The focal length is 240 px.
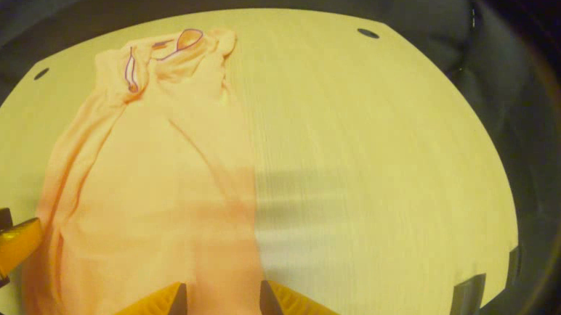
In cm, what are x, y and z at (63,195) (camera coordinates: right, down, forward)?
(-20.9, 3.6, 15.2)

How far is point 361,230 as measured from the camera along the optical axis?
0.176 m

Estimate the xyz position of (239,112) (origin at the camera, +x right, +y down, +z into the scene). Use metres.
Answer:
(-0.041, -0.054, 0.237)

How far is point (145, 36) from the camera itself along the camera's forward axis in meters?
0.392

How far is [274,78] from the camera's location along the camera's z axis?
281 mm

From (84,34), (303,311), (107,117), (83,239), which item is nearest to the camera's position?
(303,311)

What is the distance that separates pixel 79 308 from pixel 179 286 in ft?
0.369

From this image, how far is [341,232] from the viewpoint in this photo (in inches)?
6.81

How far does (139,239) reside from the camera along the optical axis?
14.6 cm

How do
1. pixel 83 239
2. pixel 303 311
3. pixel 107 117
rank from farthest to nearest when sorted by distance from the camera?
pixel 107 117, pixel 83 239, pixel 303 311

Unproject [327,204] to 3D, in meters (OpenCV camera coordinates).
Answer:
(0.039, 0.042, 0.185)

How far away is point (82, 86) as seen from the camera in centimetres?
27.9

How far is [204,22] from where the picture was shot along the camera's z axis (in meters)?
0.429

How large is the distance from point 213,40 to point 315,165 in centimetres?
27.2

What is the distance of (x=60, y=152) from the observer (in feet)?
0.571

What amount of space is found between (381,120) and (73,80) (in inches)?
20.21

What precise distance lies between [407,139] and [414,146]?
0.012 m

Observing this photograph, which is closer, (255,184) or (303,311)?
(303,311)

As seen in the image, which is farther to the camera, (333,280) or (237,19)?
(237,19)

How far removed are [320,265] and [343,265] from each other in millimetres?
19

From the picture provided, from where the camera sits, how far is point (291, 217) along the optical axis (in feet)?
0.575

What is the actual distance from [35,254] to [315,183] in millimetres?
288

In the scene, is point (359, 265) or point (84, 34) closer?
point (359, 265)
